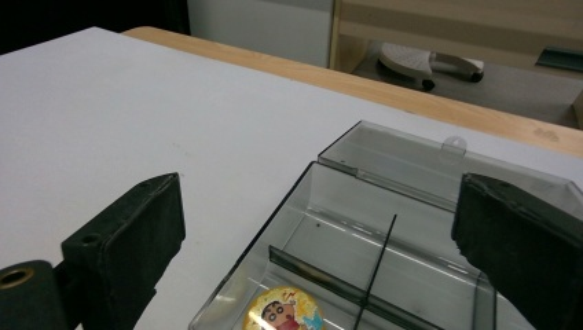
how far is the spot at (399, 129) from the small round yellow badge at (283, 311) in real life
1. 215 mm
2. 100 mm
1
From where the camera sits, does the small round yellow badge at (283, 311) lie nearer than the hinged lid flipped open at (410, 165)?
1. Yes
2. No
1
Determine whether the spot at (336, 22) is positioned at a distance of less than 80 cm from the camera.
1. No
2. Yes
1
